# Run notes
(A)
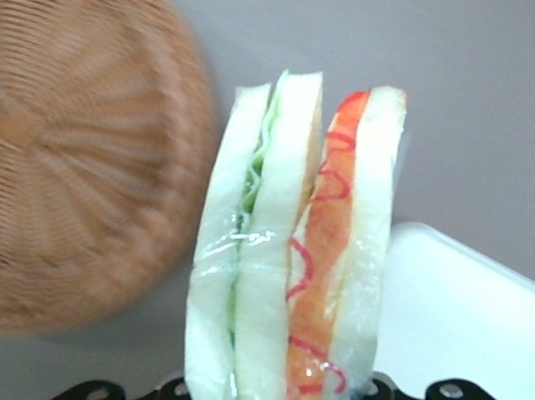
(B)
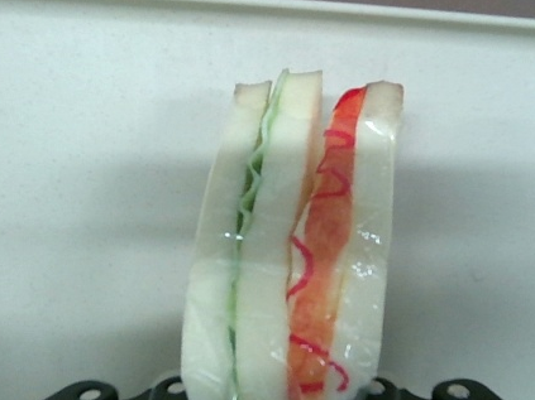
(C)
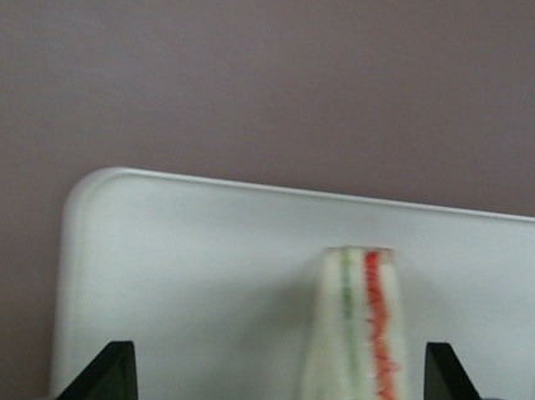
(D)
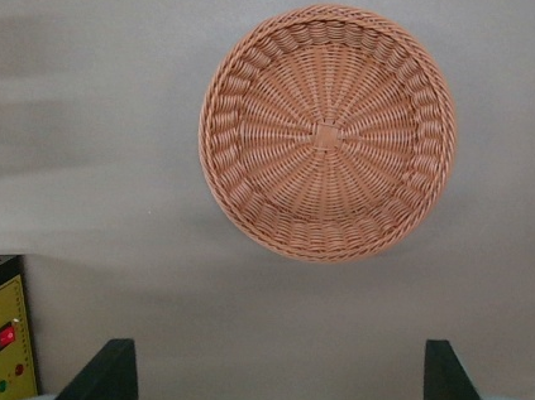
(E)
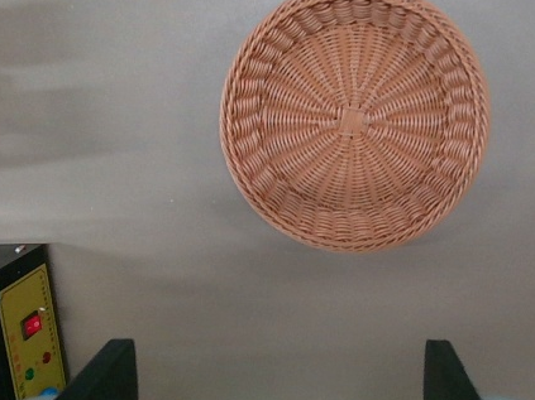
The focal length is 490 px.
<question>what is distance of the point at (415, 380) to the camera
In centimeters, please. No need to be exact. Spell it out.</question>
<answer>sixty-five centimetres</answer>
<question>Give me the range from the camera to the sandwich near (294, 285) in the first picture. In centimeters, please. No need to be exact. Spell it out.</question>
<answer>eleven centimetres</answer>
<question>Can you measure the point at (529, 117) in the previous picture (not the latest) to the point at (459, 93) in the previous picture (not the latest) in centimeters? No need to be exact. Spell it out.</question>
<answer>nine centimetres</answer>
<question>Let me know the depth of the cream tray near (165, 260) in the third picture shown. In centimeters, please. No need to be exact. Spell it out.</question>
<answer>thirty-four centimetres</answer>
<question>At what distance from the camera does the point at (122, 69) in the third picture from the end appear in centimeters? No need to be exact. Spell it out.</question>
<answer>thirty-two centimetres</answer>
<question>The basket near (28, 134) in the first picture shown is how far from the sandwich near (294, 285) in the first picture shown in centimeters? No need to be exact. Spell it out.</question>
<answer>thirty-four centimetres</answer>
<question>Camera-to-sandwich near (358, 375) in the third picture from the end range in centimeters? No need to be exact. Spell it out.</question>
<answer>thirty-one centimetres</answer>
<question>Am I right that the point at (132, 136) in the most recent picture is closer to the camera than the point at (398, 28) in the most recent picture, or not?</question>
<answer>no</answer>
